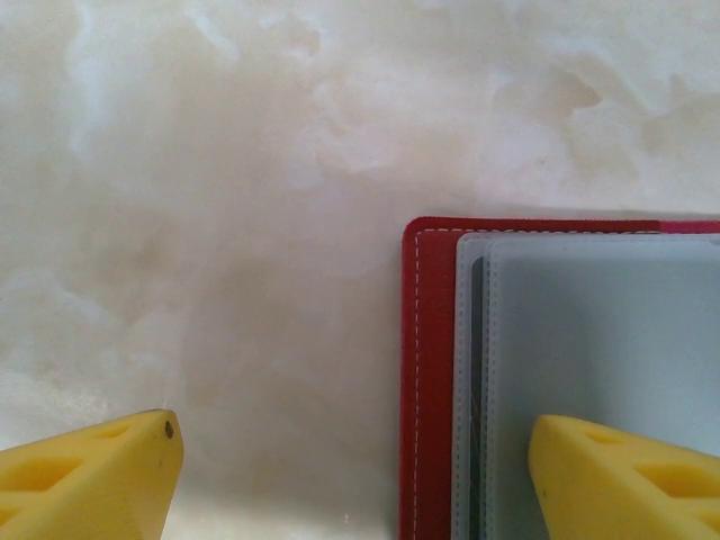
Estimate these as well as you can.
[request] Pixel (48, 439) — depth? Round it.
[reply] Seen from the camera, pixel (48, 439) lies at a depth of 8 centimetres.
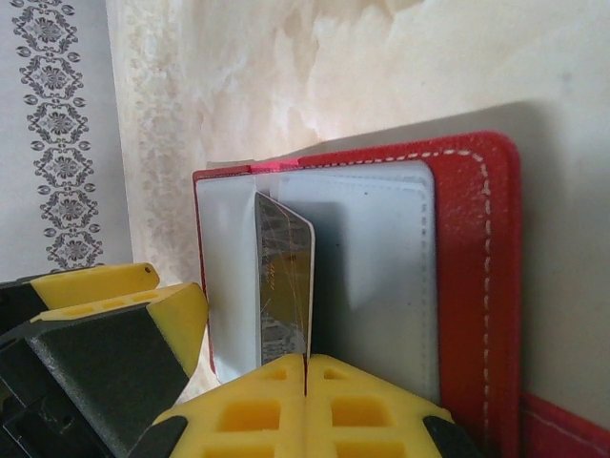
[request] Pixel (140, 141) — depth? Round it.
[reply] Seen from the camera, pixel (140, 141) lies at a depth of 36 centimetres.
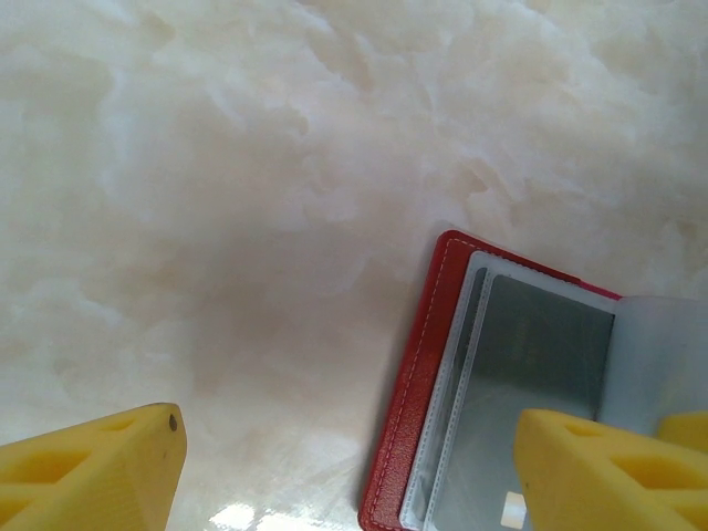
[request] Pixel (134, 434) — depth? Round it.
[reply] Seen from the camera, pixel (134, 434) lies at a depth of 8 centimetres.
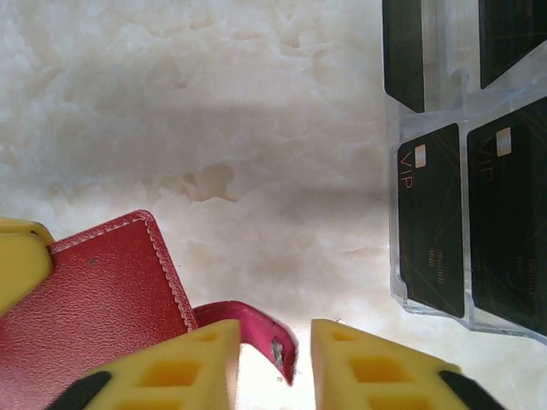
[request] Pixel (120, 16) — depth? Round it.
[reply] Seen from the camera, pixel (120, 16) lies at a depth of 27 centimetres.
